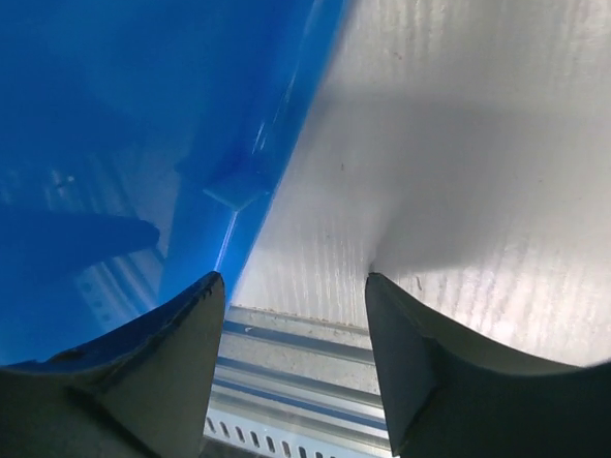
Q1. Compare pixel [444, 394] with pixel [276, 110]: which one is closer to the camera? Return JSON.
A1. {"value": "pixel [444, 394]"}

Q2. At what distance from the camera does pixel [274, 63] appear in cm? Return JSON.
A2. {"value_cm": 12.3}

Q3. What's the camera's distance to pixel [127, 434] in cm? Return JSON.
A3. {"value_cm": 6.6}

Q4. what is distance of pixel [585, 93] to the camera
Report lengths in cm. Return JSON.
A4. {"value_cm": 10.0}

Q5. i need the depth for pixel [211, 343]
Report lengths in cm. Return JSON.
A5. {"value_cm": 12.7}

